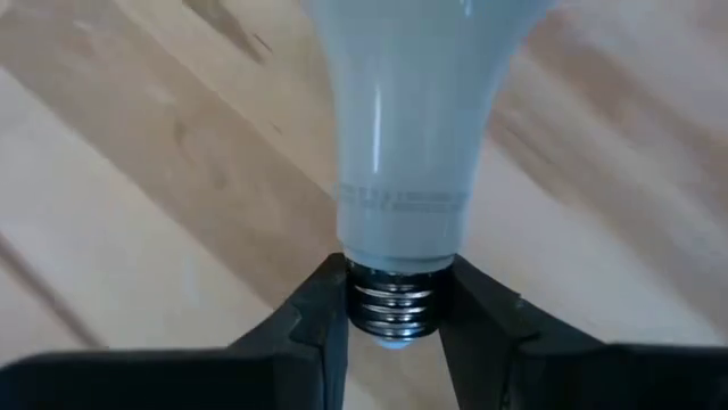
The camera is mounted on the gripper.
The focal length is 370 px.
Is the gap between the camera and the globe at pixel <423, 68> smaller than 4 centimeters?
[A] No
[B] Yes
[A]
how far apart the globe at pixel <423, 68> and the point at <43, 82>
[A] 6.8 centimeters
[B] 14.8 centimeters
[B]
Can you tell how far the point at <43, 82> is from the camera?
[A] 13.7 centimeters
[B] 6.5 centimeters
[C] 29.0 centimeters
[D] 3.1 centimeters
[A]
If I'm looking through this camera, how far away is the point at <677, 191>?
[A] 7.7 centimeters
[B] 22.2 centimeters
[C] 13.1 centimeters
[C]
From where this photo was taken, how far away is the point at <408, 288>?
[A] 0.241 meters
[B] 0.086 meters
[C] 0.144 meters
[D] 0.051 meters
[B]
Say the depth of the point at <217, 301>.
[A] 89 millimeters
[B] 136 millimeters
[B]
